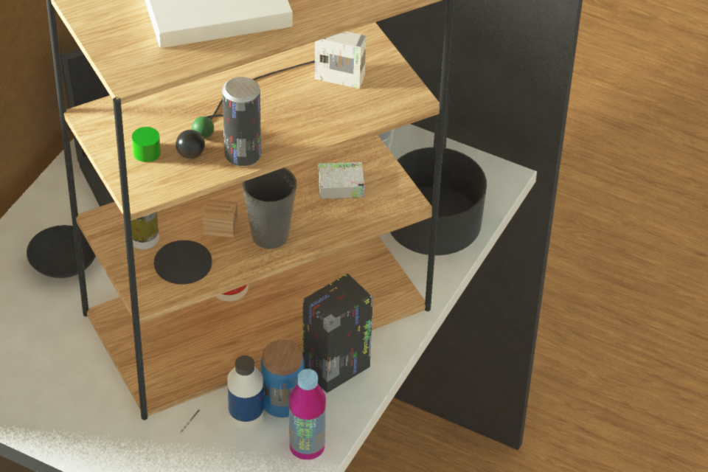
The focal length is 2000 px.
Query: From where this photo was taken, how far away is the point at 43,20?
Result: I'd say 3.38 m.
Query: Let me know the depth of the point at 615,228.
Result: 4.70 m, roughly.
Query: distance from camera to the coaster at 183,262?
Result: Somewhere near 3.06 m.
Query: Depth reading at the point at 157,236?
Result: Around 3.08 m.
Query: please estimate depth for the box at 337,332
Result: 3.10 m.
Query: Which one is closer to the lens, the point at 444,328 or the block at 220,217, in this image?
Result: the block at 220,217
